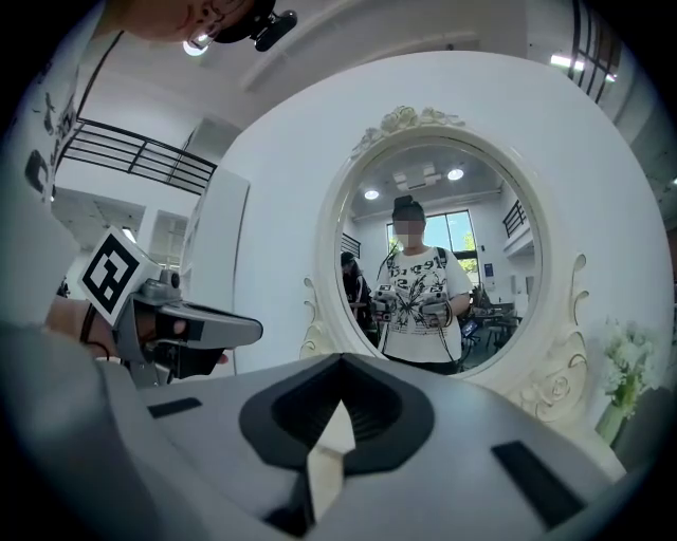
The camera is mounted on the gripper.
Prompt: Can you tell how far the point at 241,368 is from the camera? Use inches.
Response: 29.0 inches.

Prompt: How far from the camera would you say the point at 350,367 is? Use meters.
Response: 0.090 meters.

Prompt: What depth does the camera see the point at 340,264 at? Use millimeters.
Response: 400 millimeters.

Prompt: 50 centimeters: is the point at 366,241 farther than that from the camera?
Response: Nope.

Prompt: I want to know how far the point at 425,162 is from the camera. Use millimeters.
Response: 319 millimeters.

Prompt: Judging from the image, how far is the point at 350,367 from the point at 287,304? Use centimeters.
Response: 50.7 centimeters.

